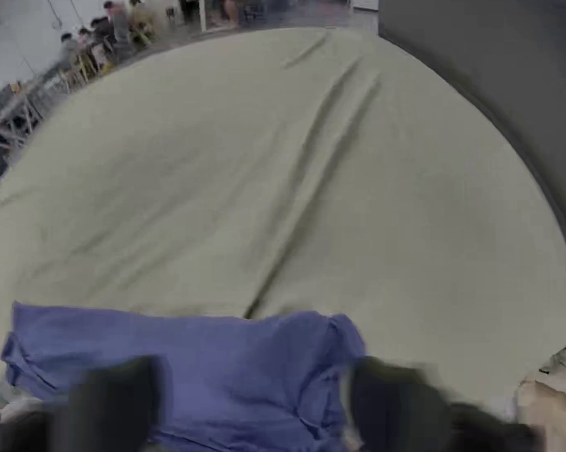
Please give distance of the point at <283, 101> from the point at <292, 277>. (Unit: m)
approx. 0.383 meters
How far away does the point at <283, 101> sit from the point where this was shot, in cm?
approx. 46.2 centimeters
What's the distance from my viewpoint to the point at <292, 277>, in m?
approx. 0.261 meters
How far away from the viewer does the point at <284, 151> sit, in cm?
approx. 37.1 centimeters
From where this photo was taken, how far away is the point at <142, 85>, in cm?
approx. 64.6 centimeters
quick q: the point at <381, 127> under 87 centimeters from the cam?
yes
